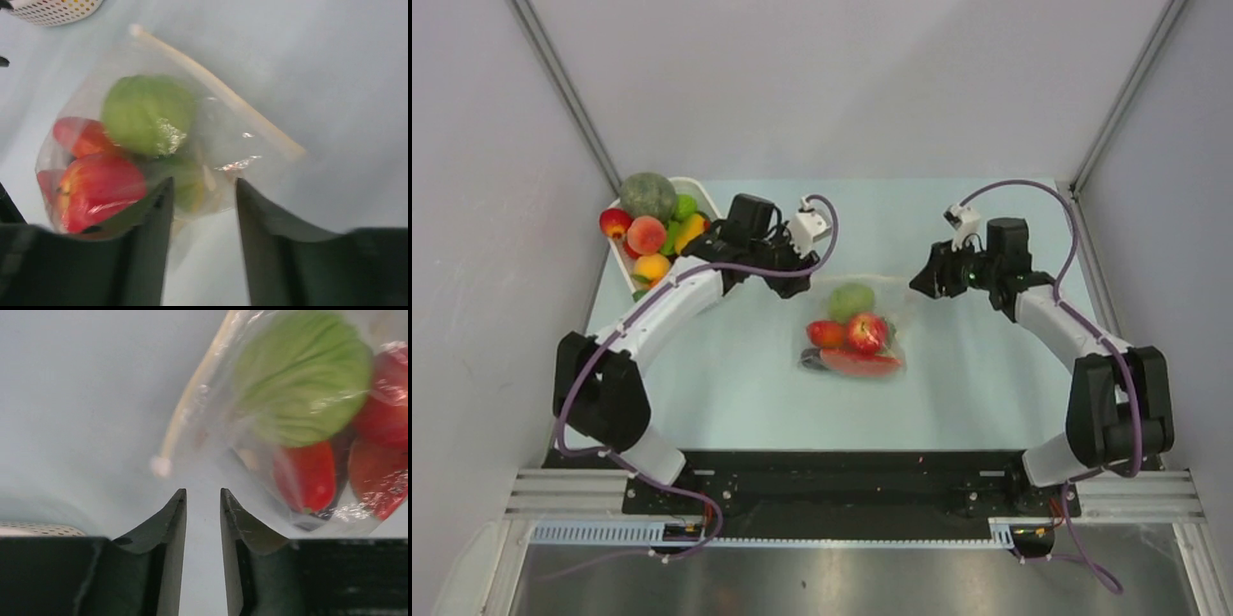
[request] Can you measure point <176, 456> to the zipper at <192, 394>? (in meters)
[reply] 0.07
[request] For this image, determine the depth of the zipper at <192, 394>. (in meters)
[reply] 0.28
[request] What's the camera depth reading for point <163, 475>? (in meters)
[reply] 0.29
[request] Estimate depth: point <141, 489>. (in meters)
[reply] 0.29
[request] Say whether point <236, 341> is located less than 0.2 m from the camera that shot this. (Y/N)
[reply] N.
[request] Guess how far point <84, 362> is from the lens. (in meters)
[reply] 0.29
[request] Could you estimate how far point <200, 511> is from the camera? (in meters)
[reply] 0.29
